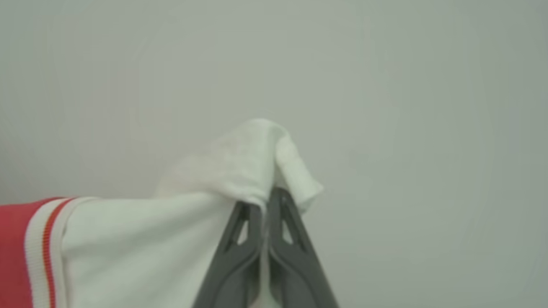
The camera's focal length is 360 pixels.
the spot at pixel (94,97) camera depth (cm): 29.2
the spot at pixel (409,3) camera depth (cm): 26.9
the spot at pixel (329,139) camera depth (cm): 28.6
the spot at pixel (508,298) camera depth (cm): 28.8
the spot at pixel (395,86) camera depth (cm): 27.8
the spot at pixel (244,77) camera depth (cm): 28.5
